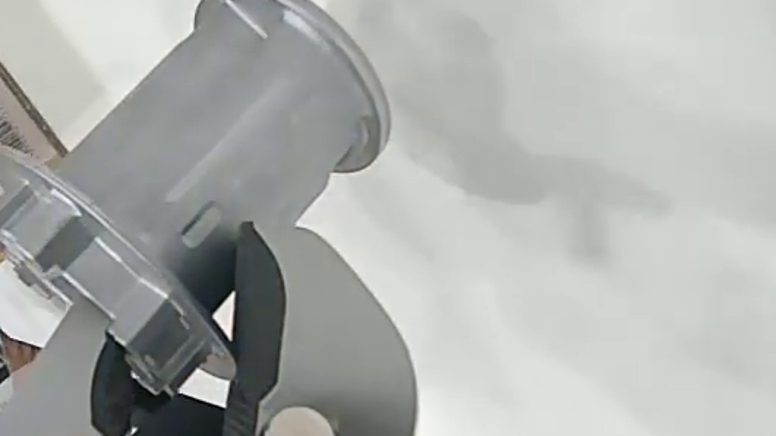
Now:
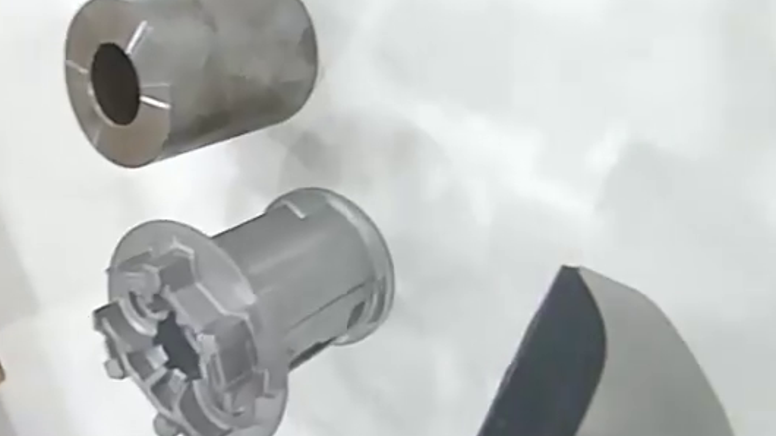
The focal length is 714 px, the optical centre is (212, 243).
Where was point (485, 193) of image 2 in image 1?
out of view
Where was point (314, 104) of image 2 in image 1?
out of view
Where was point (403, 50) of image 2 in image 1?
out of view
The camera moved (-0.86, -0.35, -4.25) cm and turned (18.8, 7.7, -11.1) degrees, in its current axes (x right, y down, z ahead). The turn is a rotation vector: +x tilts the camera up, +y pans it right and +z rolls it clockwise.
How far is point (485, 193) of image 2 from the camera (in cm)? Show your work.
In image 1: out of view, so can't triangulate
Depth: about 15.4 cm
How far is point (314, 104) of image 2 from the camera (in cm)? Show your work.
In image 1: out of view, so can't triangulate
Depth: about 17.9 cm
